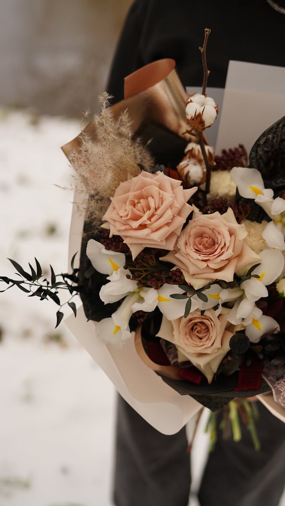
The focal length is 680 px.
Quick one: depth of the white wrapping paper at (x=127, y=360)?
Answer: 0.880 m from the camera.
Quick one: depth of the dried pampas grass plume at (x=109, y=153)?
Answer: 0.781 m from the camera.
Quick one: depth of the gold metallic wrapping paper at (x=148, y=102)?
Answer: 0.849 m from the camera.
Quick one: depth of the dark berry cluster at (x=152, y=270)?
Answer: 0.776 m from the camera.
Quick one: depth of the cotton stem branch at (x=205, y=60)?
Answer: 0.718 m from the camera.
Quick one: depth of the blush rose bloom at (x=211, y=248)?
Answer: 0.725 m from the camera.
